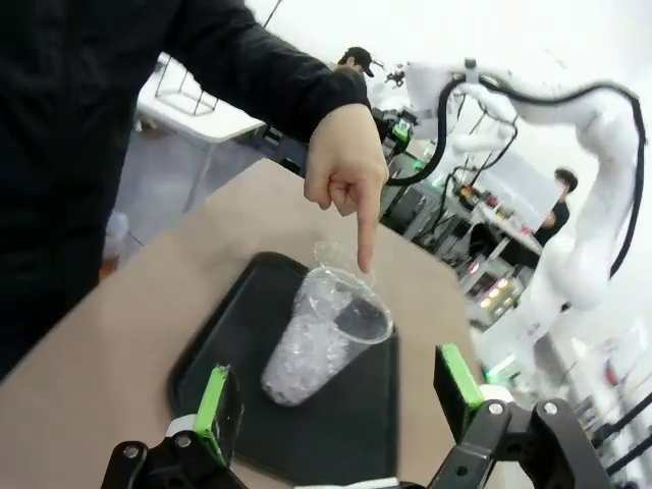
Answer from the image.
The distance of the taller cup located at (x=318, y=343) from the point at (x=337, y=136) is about nineteen centimetres.
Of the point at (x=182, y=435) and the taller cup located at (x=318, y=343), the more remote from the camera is the taller cup located at (x=318, y=343).
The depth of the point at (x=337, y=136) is thirty-two centimetres.
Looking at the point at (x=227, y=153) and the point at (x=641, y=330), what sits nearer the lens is the point at (x=641, y=330).
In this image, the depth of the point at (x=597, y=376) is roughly ninety-one centimetres.
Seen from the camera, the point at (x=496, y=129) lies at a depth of two hundred ten centimetres.
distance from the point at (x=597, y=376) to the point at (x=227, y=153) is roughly two hundred seventy-six centimetres
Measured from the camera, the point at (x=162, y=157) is two hundred forty-five centimetres away.
